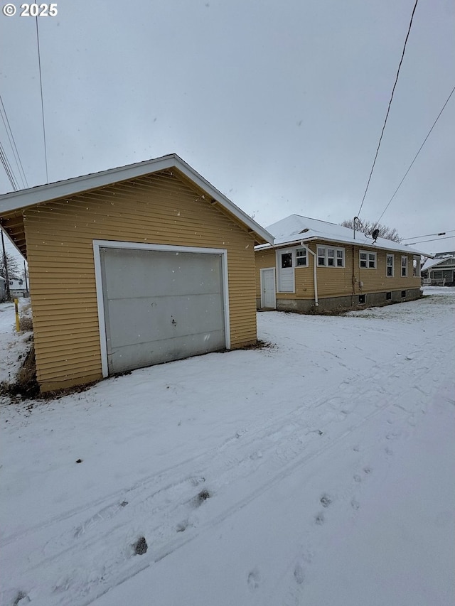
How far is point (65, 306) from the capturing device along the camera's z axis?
456 cm

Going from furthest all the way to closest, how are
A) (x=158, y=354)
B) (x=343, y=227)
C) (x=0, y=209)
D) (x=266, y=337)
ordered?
(x=343, y=227)
(x=266, y=337)
(x=158, y=354)
(x=0, y=209)

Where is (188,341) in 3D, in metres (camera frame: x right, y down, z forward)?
(-0.93, 0.92, 6.14)

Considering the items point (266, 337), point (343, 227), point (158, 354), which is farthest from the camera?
point (343, 227)

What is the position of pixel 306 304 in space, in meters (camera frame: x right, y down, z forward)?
(4.05, 0.07, 13.26)

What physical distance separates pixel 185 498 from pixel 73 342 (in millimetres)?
3570

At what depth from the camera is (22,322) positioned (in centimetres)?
1115

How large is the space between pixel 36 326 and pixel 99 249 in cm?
171

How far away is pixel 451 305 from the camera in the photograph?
623 inches

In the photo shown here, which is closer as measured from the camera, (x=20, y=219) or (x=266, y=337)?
(x=20, y=219)

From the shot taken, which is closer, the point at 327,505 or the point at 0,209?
the point at 327,505

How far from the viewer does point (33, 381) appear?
4758 mm

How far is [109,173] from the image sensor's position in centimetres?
460

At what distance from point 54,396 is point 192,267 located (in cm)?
366

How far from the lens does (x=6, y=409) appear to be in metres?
3.93

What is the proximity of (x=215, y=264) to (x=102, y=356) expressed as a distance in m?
3.31

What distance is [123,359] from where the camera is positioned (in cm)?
521

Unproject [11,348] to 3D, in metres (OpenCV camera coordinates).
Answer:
(-6.22, 1.31, 7.41)

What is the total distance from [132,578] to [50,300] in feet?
13.5

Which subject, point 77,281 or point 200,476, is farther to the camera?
point 77,281

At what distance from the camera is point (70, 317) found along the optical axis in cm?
461

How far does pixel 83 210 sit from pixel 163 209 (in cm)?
156

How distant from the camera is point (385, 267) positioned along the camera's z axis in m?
18.0
